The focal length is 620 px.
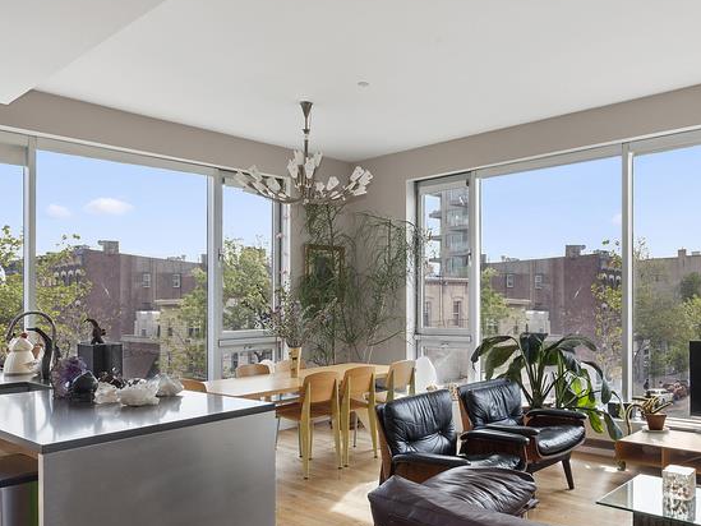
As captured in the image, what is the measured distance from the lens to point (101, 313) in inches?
221

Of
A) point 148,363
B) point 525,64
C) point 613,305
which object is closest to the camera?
point 148,363

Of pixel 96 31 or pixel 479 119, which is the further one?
pixel 479 119

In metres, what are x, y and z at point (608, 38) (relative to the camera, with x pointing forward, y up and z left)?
(3.91, 1.42, -1.65)

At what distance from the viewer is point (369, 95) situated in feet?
16.8

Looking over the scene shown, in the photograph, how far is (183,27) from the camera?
404 centimetres

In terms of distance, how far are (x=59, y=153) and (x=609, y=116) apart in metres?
4.58

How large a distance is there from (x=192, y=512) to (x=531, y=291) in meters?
4.29

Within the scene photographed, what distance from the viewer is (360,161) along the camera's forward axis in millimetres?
7440

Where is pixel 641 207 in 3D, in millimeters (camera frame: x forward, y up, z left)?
(5133, 479, -2516)

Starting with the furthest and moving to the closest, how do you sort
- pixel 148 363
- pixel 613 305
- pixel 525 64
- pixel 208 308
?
pixel 208 308 > pixel 613 305 > pixel 525 64 > pixel 148 363

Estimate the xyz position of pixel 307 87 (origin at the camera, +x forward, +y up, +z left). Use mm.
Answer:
(5011, 1338, 307)

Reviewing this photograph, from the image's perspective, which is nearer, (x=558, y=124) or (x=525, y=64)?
(x=525, y=64)

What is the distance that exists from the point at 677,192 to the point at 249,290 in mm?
4233

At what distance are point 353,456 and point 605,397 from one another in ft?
7.27

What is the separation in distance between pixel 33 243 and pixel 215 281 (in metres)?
1.65

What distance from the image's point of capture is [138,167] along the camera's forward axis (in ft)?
19.7

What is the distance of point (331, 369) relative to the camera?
5477 mm

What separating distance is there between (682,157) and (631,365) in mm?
1795

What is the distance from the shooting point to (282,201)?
4.91 meters

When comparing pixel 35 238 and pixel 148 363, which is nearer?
pixel 148 363

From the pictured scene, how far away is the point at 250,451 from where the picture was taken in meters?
2.61

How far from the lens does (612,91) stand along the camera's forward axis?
4860mm
